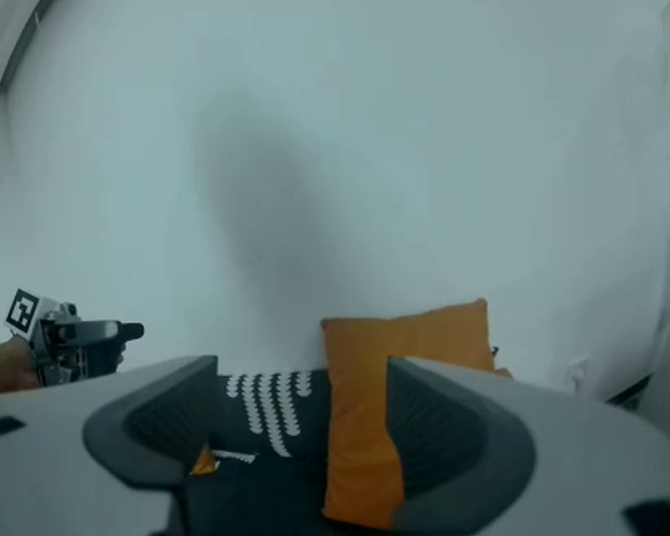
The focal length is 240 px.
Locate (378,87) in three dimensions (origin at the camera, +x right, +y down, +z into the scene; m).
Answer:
(0.102, -0.370, 0.429)

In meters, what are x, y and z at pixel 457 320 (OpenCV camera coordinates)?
(0.263, 0.114, 0.505)

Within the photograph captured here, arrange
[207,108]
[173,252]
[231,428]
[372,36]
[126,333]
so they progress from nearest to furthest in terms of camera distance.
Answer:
[126,333], [372,36], [207,108], [173,252], [231,428]

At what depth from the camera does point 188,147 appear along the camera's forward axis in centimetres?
52.6

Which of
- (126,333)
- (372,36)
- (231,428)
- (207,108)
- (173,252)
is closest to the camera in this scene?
(126,333)

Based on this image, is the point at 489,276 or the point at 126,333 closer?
the point at 126,333

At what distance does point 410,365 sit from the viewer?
0.287 feet

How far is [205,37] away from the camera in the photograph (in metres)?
0.414

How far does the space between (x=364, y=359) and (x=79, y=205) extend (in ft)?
3.893

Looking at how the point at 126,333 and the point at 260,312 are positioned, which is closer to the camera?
the point at 126,333

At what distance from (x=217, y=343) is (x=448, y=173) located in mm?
802

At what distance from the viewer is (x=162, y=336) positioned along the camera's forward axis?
770mm

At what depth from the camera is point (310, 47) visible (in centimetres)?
40.9

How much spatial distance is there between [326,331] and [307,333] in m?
0.074

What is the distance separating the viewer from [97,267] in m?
0.729

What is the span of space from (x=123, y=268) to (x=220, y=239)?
19.13 inches

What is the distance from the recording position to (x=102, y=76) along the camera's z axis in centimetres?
46.2

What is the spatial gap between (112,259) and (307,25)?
1.004m

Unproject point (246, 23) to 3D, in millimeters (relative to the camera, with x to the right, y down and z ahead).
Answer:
(-196, -594, 394)

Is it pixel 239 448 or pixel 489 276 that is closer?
pixel 489 276

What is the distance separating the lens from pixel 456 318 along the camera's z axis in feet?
1.668

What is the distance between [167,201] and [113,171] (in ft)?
0.941

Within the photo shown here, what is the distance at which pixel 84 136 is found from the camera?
0.547 m
